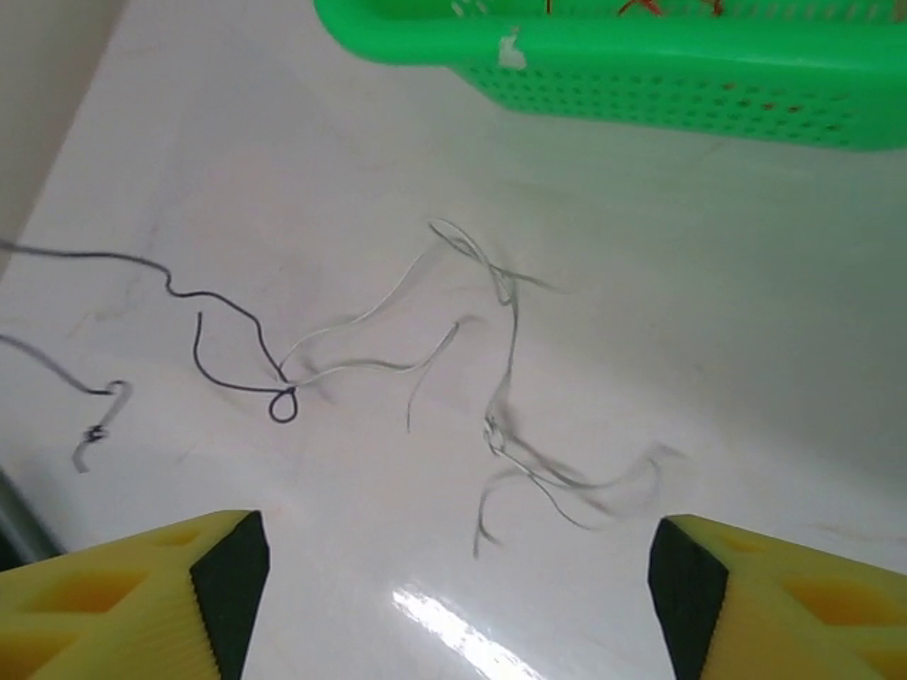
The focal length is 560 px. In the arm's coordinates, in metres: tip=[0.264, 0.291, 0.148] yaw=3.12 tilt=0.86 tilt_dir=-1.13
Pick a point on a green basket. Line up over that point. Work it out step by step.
Green basket: pixel (638, 85)
Where the gripper would land: (621, 519)
Error right in the picture ≈ 0.028 m
Error up in the picture ≈ 0.143 m
Picture right, in the arm's axes = (cos(yaw), sin(yaw)) = (cos(3.12), sin(3.12)) = (-1.000, 0.022)
Picture up, in the arm's axes = (-sin(yaw), cos(yaw)) = (-0.022, -1.000)
Move = error right × picture right + error up × picture up = 0.028 × (-1.000, 0.022) + 0.143 × (-0.022, -1.000) = (-0.031, -0.142) m
Target = tip + move = (0.264, 0.291) + (-0.031, -0.142) = (0.233, 0.149) m
Length of the move = √((-0.031)² + (-0.142)²) = 0.145 m
Lined up before moving (within 0.02 m)? 0.145 ≥ 0.02, so no
